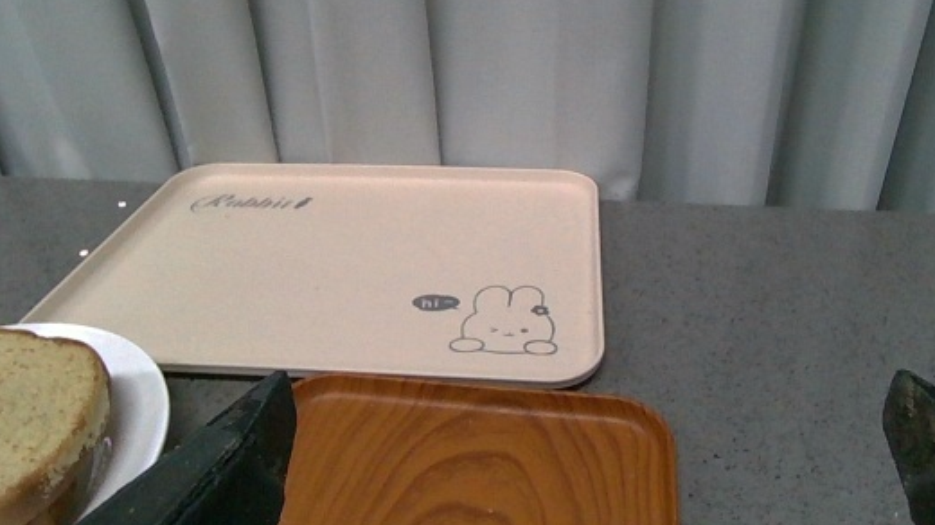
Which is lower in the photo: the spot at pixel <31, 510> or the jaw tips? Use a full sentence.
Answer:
In the photo, the spot at pixel <31, 510> appears lower than the jaw tips.
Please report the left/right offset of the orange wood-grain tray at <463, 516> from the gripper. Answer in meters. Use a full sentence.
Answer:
The lateral shift required before the jaws line up with the orange wood-grain tray at <463, 516> is 0.034 meters to the left.
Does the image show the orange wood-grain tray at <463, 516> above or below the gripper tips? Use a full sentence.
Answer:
In the image, the orange wood-grain tray at <463, 516> is below the gripper tips.
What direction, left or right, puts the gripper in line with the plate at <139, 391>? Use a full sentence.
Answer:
The lateral correction needed for the plate at <139, 391> is to the left.
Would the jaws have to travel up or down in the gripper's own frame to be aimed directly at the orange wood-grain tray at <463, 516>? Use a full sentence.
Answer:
In the end effector's frame, the vertical direction toward the orange wood-grain tray at <463, 516> is down.
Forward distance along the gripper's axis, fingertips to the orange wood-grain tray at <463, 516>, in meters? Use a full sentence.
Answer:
The axial distance from the jaws to the orange wood-grain tray at <463, 516> is 0.154 meters.
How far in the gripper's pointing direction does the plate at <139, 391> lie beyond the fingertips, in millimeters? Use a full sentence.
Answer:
To be level with the plate at <139, 391>, the gripper must still advance 208 millimeters.
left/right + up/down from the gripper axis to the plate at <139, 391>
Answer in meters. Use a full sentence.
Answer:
To center the plate at <139, 391> on the tool axis, the gripper moves 0.210 meters to the left and 0.195 meters down.
